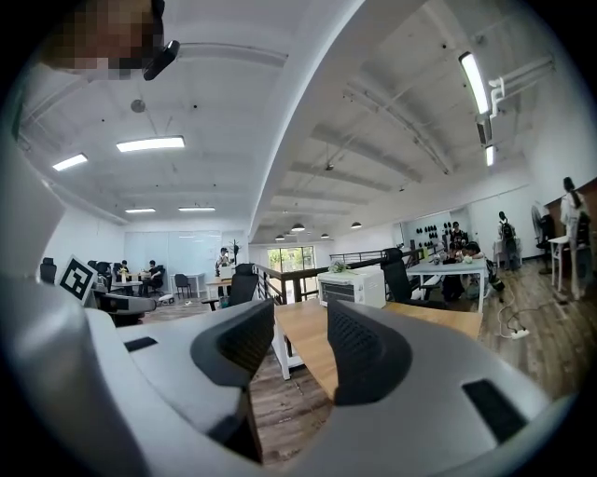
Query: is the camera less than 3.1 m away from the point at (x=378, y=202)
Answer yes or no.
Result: no
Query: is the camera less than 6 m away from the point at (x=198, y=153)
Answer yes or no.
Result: yes
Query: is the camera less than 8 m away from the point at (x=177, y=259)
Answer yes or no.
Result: yes
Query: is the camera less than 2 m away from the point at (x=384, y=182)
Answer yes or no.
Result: no
